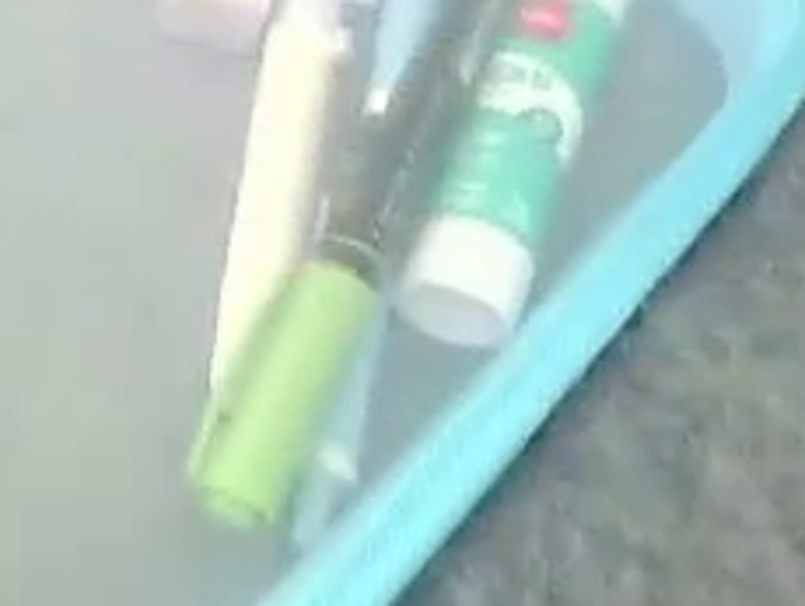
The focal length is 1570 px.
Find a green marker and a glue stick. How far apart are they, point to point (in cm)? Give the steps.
Green marker: at (281, 383), depth ≈ 24.5 cm
Glue stick: at (470, 271), depth ≈ 26.1 cm
Gap across the image ≈ 3.6 cm
Depth gap = 26.1 - 24.5 = 1.6 cm
Distance = √(gap across the image² + depth gap²) = √(3.6² + 1.6²) = 3.9 cm
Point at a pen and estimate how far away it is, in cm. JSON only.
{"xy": [306, 40], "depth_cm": 26.7}
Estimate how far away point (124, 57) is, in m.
0.256
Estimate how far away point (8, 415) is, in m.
0.232
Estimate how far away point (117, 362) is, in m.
0.239
